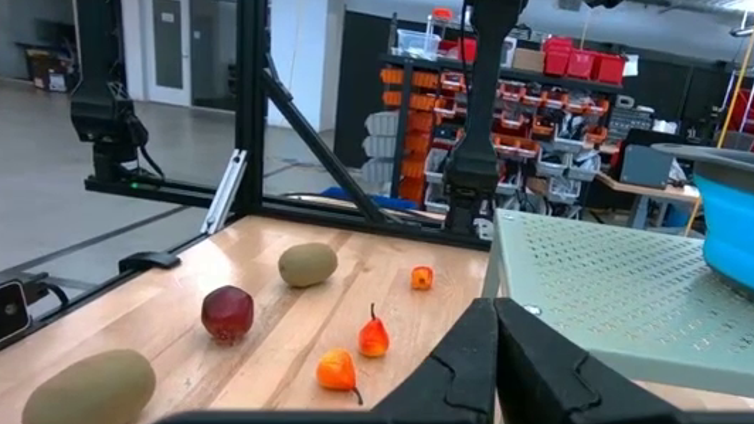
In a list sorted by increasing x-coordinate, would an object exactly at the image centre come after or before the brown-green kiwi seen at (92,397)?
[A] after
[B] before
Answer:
[A]
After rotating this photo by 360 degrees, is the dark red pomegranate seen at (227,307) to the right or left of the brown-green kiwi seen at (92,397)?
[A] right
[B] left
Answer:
[A]
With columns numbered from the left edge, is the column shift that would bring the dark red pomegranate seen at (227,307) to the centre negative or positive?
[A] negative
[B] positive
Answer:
[B]
